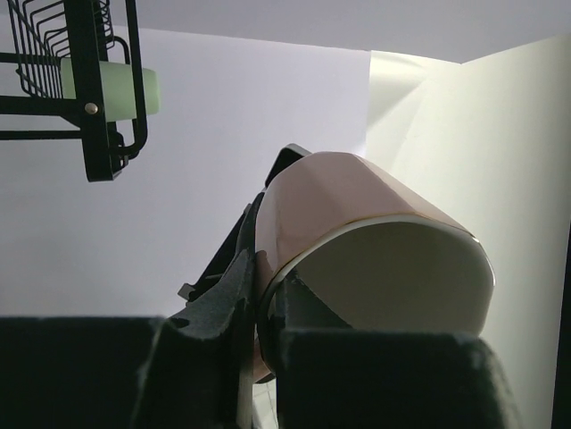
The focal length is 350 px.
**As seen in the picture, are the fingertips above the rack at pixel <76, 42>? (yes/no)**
No.

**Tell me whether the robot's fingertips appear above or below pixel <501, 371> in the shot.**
Above.

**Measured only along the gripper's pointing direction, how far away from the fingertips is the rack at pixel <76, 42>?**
About 16.7 centimetres.

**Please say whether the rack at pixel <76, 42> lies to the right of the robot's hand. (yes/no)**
No.

